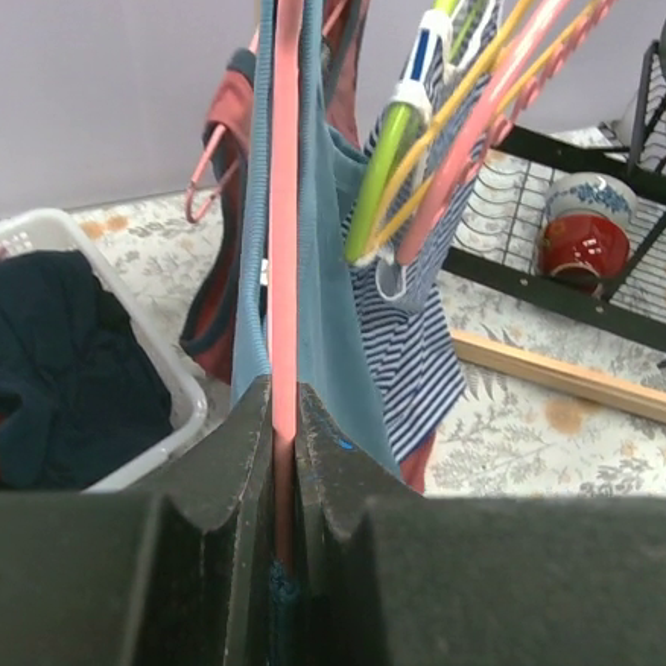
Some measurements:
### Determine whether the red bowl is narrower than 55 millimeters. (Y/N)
N

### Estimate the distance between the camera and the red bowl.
~719 millimeters

